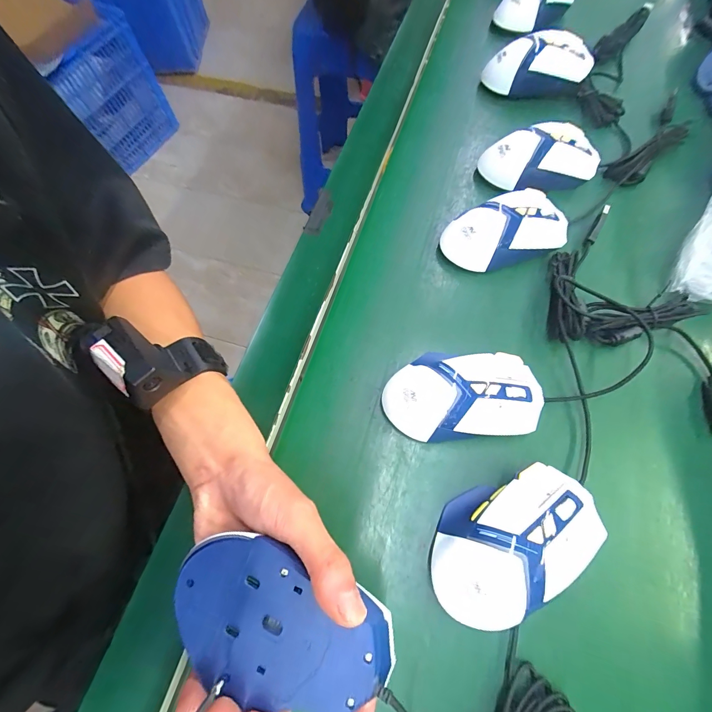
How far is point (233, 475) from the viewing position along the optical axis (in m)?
0.22

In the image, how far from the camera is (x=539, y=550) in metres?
0.21

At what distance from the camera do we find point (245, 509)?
0.20 meters

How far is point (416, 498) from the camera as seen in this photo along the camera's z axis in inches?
10.30

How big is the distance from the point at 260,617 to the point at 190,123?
219.0 cm

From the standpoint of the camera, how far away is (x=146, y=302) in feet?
0.95

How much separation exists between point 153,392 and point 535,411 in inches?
10.88

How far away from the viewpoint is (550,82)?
17.16 inches

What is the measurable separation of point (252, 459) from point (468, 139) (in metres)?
0.45

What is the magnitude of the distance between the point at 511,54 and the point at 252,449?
55.8 centimetres

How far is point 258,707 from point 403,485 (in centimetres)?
14.9

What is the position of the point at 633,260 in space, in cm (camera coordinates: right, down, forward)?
(34.3, -11.8, 41.9)

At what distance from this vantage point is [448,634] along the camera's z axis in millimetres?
232

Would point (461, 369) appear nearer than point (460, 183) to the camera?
Yes

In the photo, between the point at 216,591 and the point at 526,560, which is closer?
the point at 216,591

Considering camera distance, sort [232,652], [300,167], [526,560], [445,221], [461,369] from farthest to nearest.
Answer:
[300,167], [445,221], [461,369], [526,560], [232,652]

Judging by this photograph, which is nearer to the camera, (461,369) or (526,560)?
(526,560)

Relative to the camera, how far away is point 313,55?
102.6cm

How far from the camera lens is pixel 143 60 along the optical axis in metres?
1.65

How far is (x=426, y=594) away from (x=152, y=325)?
0.29 metres

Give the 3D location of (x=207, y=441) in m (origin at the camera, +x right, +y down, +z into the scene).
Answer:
(-0.103, 0.059, 0.236)

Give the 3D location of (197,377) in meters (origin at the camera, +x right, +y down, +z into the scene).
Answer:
(-0.120, 0.017, 0.258)

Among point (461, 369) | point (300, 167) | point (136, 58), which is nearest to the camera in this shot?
point (461, 369)
